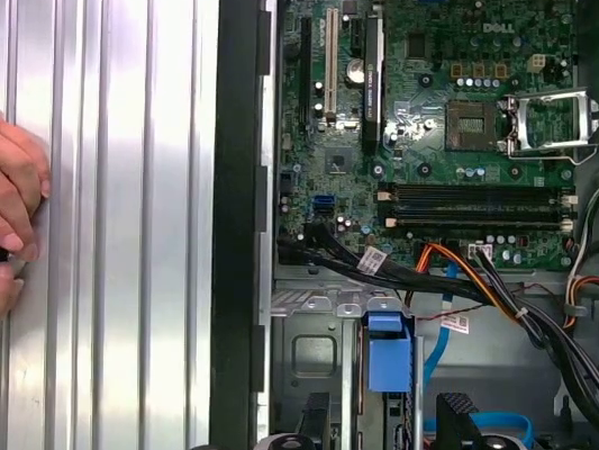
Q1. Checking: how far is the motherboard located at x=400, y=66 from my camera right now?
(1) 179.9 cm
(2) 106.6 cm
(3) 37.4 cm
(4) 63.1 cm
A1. (3)

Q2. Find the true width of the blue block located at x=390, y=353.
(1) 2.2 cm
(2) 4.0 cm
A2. (1)

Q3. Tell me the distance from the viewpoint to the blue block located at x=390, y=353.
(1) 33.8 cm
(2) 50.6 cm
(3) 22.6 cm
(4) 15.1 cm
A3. (3)

